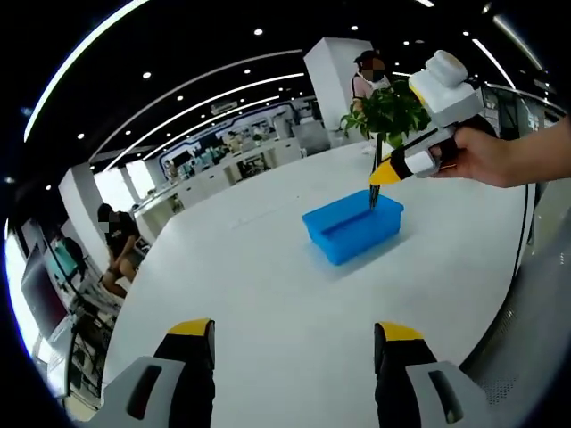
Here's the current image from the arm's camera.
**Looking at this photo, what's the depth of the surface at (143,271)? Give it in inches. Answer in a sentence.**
The surface at (143,271) has a depth from the camera of 20.3 inches.

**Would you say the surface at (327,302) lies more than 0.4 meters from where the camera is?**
No.

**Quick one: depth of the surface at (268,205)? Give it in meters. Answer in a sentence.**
From the viewpoint of this photo, the surface at (268,205) is 0.624 meters away.

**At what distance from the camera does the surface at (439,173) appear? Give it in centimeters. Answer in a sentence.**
In camera coordinates, the surface at (439,173) has a depth of 18.4 centimeters.

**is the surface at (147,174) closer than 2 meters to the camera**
No.

